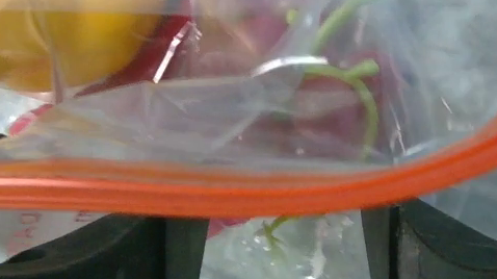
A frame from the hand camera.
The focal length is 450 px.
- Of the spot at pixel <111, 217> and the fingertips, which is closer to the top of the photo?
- The fingertips are closer to the top edge than the spot at pixel <111, 217>.
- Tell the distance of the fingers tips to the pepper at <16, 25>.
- 9.1 cm, roughly.
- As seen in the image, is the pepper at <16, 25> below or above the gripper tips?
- The pepper at <16, 25> appears above the gripper tips in the image.
